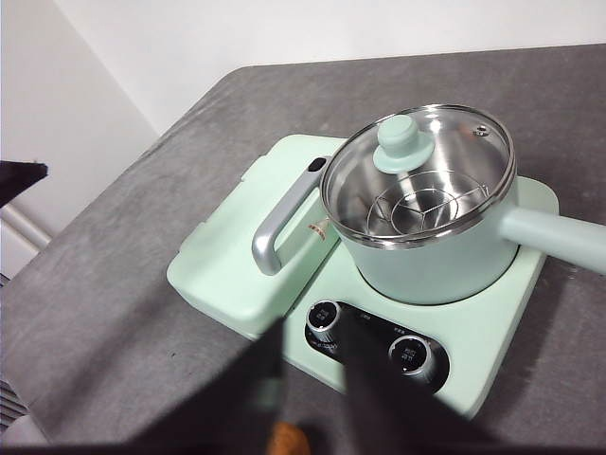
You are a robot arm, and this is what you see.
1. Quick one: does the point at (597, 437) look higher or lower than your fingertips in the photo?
lower
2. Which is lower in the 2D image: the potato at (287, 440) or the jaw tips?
the potato at (287, 440)
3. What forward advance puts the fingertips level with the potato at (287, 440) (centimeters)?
approx. 16 centimeters
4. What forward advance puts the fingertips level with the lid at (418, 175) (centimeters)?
approx. 25 centimeters
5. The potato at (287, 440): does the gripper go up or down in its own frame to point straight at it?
down
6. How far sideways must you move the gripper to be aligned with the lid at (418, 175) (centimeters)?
9 centimeters right
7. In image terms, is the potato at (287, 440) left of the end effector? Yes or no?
yes
